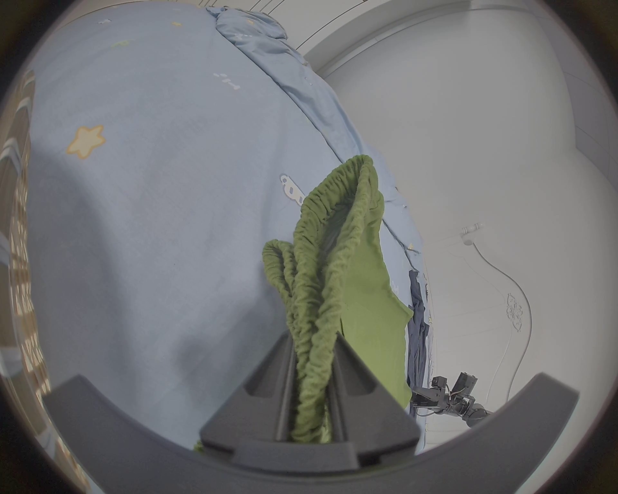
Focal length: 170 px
Prompt: Report the point-to-point distance between the spot at (307, 107) and the spot at (312, 298). (Unit: centimeters) Roughly is fine. Answer in JSON.
Response: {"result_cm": 48}

Prompt: Order the spot at (226, 205) and the spot at (450, 337) by distance to the camera: which is closest? Answer in JSON.
Response: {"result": "spot at (226, 205)"}

Prompt: At what distance from the camera does the spot at (312, 298) appear? (Unit: centimeters) Roughly is fine. Answer in JSON.
Response: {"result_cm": 8}

Prompt: Which one is less deep in the scene, the spot at (307, 107) or the spot at (192, 227)? Answer in JSON.
Response: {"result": "spot at (192, 227)"}

Prompt: Checking: how far is the spot at (175, 177) from my camera right now? (Unit: centimeters) Roughly is fine. Answer in JSON.
Response: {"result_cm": 11}

